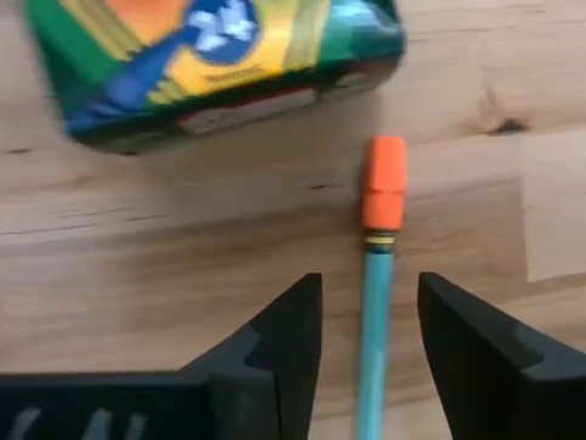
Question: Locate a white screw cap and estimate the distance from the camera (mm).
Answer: I don't see a white screw cap.

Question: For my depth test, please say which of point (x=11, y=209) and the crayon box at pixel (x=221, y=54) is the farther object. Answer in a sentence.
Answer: My answer is point (x=11, y=209).

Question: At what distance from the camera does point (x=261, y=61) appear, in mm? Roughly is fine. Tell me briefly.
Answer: Roughly 83 mm.

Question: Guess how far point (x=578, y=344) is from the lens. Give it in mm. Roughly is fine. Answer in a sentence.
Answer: Its depth is about 113 mm.

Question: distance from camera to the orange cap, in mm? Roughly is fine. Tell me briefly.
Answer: Maybe 108 mm.

